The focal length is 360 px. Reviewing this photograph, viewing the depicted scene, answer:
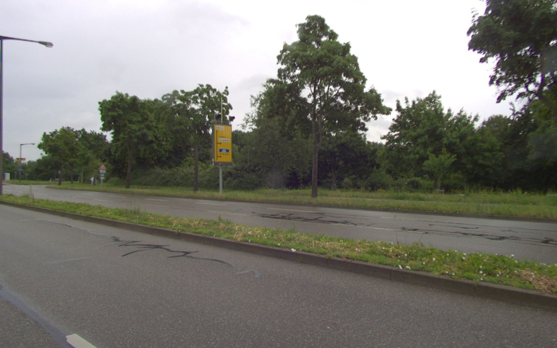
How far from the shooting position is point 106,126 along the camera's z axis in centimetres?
3555

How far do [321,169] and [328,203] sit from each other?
2658 centimetres

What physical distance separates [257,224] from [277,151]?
78.7ft

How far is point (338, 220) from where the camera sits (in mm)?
12777

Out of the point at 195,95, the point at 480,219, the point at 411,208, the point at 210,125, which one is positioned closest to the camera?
the point at 480,219

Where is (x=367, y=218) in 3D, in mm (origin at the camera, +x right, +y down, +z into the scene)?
(3315, 1603, 13706)

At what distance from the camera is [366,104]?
2071cm

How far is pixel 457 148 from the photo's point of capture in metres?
33.6

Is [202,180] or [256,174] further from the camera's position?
[202,180]

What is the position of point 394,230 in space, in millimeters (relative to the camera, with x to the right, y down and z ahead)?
(3166, 1503, 10073)

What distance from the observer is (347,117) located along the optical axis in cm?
2034

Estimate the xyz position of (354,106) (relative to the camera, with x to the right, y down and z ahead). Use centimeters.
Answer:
(453, -393, 2191)

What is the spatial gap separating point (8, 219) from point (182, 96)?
18.9 metres

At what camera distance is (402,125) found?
38039 millimetres

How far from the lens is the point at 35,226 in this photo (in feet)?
33.6

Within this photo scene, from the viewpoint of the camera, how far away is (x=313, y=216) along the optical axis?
1431 centimetres

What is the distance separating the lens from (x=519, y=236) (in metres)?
9.41

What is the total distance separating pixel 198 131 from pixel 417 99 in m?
23.3

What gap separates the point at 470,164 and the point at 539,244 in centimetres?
3003

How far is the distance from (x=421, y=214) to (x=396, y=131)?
85.4 ft

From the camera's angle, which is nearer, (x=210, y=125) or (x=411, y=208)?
(x=411, y=208)

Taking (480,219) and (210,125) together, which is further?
(210,125)

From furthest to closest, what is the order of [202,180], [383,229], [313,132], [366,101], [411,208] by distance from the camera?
[202,180] > [313,132] > [366,101] > [411,208] > [383,229]
